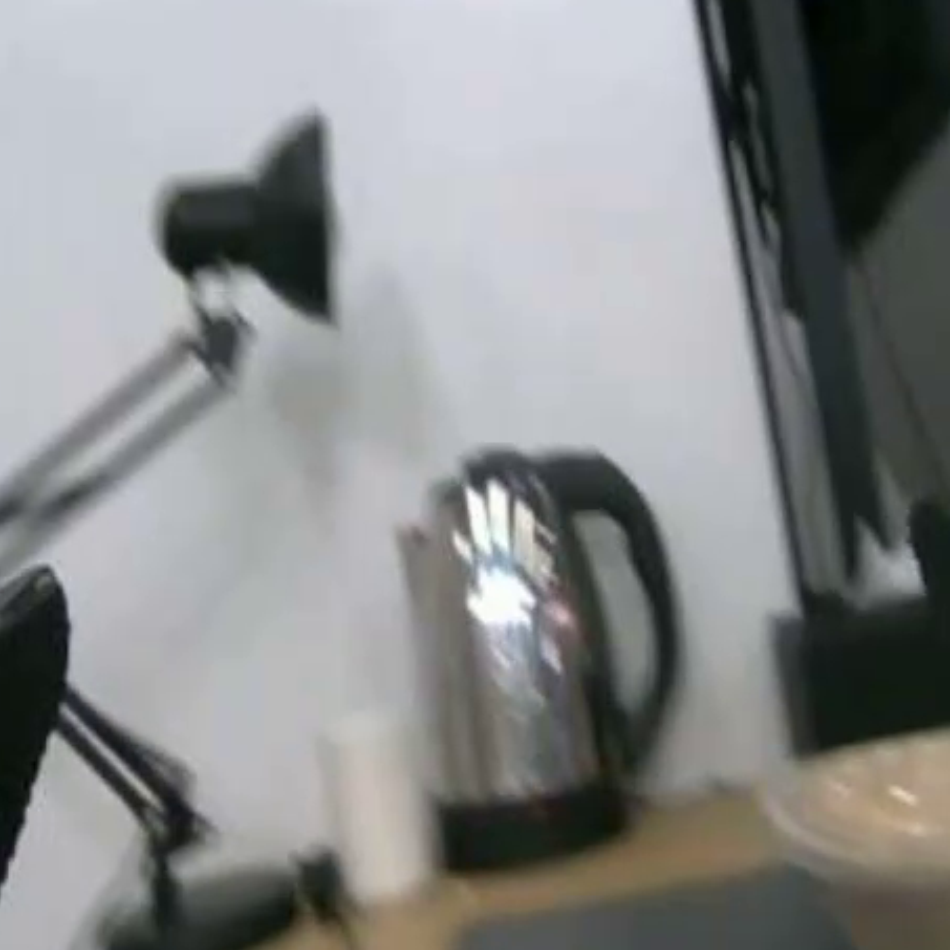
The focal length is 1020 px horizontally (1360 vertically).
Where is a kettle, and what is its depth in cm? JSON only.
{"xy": [542, 749], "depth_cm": 73.0}
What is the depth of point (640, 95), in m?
0.886
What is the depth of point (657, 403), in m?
0.869
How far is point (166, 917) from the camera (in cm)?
71.3
